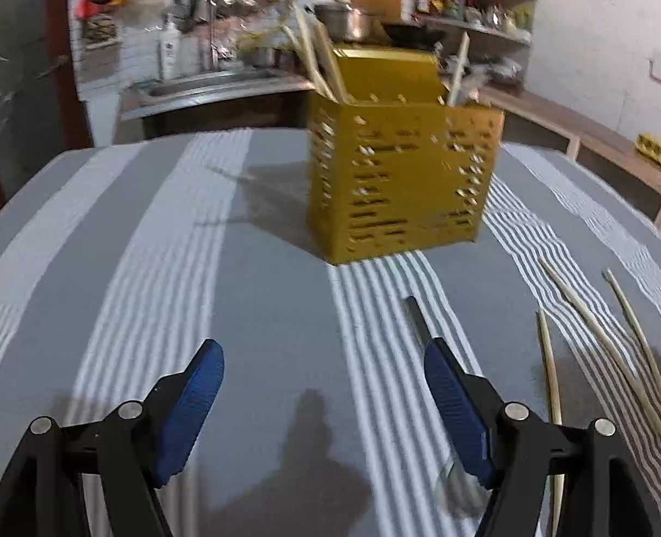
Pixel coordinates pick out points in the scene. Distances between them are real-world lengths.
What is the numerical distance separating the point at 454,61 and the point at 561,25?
2.803 ft

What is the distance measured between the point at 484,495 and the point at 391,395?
8.2 centimetres

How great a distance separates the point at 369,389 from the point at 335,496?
2.65 inches

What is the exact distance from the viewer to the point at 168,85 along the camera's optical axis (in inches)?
37.81

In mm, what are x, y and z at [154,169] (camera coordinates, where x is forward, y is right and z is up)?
(386, -231, 129)

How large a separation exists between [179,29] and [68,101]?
548 millimetres

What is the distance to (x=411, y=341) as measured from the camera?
216 mm

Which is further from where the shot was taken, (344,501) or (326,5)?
(326,5)

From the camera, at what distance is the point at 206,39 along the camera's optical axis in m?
1.08

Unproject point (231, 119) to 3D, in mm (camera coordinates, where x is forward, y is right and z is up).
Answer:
(953, -310, 470)

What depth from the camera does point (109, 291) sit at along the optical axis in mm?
226

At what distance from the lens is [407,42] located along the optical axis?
124.2cm

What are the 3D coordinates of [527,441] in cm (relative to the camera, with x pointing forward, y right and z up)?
(6.1, 4.6, -4.1)

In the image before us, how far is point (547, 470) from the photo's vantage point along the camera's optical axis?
2.03 inches

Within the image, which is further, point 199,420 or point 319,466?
point 319,466

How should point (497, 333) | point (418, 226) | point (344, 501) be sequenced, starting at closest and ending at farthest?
point (344, 501), point (497, 333), point (418, 226)

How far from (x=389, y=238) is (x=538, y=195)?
28.8 cm

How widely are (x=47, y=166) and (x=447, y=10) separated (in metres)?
2.02

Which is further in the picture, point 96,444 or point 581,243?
point 581,243

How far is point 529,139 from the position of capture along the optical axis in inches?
49.88

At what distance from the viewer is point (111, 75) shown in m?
0.98

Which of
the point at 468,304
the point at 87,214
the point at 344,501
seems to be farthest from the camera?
the point at 87,214

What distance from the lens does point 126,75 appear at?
1.02 meters
